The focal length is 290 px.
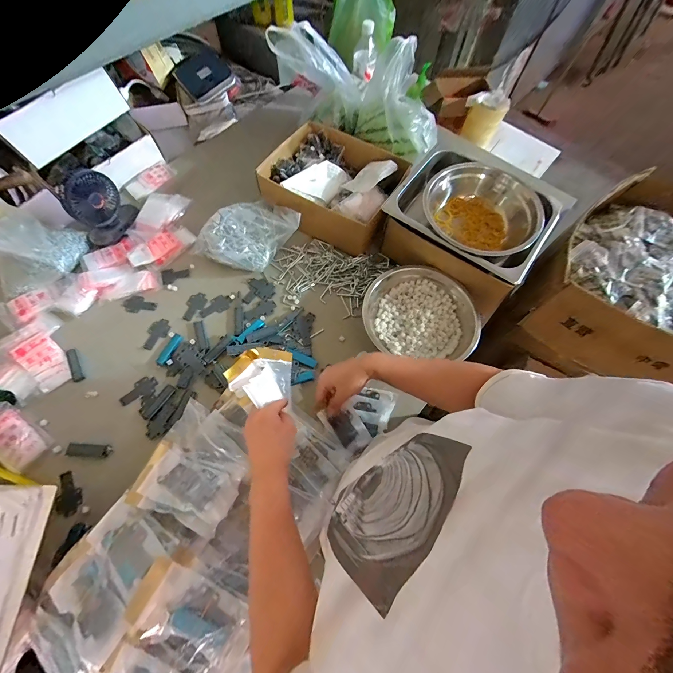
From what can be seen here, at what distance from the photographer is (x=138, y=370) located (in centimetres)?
63.7

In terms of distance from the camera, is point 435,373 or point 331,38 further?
point 331,38

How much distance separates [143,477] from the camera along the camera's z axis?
43.0 cm

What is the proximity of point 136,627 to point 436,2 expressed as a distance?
6.107ft

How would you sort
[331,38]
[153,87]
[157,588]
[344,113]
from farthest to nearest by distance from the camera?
[331,38]
[153,87]
[344,113]
[157,588]

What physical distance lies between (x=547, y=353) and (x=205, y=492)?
2.586 ft

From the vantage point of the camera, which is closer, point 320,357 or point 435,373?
point 435,373

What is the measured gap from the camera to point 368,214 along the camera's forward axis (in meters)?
0.70

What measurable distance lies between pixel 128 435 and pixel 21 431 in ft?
0.61

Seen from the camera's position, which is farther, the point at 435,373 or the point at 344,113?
the point at 344,113

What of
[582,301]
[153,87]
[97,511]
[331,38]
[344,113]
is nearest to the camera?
[97,511]

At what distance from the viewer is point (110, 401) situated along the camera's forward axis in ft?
1.99

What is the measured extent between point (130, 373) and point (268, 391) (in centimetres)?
36.7

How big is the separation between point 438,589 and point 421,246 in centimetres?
60.4

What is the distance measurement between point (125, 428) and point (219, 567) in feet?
1.10

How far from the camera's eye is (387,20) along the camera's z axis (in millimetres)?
1016

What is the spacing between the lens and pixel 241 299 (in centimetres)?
70.3

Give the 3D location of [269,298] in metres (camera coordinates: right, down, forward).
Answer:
(-0.163, -0.094, 0.713)

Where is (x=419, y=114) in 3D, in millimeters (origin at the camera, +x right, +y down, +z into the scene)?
(207, -550, 724)

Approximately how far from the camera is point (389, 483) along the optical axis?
0.32 metres

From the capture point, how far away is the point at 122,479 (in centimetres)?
54.5

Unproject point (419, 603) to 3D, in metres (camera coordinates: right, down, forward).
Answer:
(0.061, 0.196, 0.214)

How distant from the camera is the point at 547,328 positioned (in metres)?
0.67
